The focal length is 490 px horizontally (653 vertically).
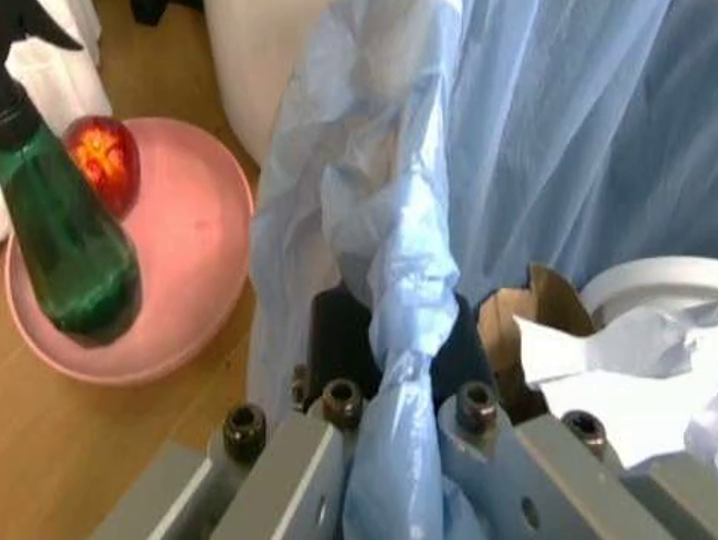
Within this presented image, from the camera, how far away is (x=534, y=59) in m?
0.187

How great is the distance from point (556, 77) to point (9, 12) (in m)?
0.284

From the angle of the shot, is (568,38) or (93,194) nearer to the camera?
(568,38)

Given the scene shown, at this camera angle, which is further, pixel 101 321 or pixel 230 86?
pixel 230 86

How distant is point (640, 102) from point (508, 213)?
0.062 meters

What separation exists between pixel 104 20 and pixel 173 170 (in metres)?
0.211

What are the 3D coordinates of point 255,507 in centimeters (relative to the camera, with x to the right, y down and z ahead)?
(-1.5, 2.7, 7.1)

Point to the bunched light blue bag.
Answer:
(405, 366)

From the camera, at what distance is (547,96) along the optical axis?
0.651 ft

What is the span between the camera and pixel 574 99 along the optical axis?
0.647ft

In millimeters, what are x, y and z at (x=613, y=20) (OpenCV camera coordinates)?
(94, -69, 181)

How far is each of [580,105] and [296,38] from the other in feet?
0.775

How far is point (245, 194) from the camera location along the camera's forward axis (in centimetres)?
45.5

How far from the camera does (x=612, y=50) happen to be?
0.187m

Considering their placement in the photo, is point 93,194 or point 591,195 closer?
point 591,195

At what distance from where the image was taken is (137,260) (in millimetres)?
410

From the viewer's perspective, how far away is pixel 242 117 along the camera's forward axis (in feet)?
1.543

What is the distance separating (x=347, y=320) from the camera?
0.121 meters

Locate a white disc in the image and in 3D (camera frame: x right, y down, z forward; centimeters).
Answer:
(705,291), at (13.5, 0.6, 19.2)
